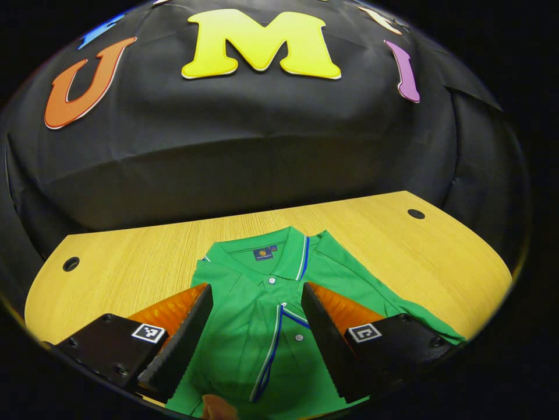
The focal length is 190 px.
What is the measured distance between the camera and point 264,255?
0.830 ft

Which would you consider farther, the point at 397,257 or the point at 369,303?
the point at 397,257

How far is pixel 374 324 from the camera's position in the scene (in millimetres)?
69

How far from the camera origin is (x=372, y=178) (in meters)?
0.437

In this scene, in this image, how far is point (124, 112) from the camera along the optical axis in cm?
20.8

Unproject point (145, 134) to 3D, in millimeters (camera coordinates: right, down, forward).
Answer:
(-234, -156, 242)

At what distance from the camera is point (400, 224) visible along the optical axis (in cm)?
33.9

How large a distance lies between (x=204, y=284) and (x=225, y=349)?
78mm

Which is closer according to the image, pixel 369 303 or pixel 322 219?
pixel 369 303

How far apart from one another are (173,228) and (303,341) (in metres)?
0.303

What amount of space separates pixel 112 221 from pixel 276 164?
39.8cm

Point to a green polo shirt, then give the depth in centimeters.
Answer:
(261, 303), 17.2 centimeters

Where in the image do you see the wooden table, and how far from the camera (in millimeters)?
(138, 268), 210 millimeters

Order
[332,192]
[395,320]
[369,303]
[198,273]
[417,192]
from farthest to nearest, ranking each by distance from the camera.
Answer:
[417,192] → [332,192] → [198,273] → [369,303] → [395,320]

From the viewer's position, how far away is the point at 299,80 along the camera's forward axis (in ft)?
0.905

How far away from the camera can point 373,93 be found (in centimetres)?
30.7

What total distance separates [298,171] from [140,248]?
34.5 cm

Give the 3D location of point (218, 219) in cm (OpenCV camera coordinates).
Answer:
(-11.8, 2.0, 34.5)

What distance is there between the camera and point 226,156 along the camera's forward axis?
0.310m
